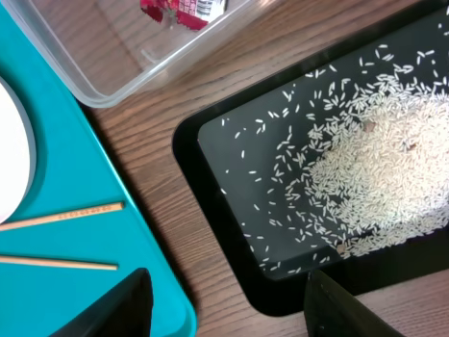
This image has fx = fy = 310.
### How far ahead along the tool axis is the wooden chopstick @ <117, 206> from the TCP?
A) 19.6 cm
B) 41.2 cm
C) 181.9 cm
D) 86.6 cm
A) 19.6 cm

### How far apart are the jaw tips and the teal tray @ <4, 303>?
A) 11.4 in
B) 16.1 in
B) 16.1 in

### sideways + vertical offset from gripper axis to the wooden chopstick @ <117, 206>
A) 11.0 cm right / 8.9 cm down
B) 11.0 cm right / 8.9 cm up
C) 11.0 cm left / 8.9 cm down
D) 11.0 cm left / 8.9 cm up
C) 11.0 cm left / 8.9 cm down

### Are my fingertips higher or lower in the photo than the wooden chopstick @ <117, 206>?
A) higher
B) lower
B) lower

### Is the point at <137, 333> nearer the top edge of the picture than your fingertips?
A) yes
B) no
B) no

